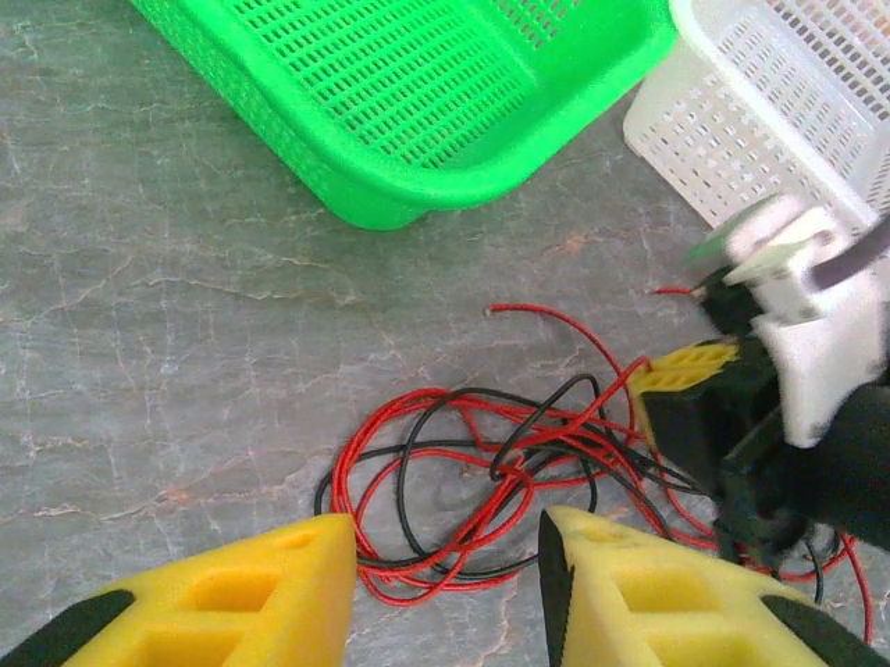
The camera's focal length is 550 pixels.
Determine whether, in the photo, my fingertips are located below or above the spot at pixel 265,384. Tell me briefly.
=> The fingertips appear below the spot at pixel 265,384 in the photo.
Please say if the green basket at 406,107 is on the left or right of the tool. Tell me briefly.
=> Hmm, left.
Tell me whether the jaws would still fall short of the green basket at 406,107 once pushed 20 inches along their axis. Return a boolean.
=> False
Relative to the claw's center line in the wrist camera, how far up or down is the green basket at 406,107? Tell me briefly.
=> Moving 2.0 inches up aligns it.
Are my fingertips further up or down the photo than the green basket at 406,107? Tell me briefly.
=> The fingertips are further down in the photo.
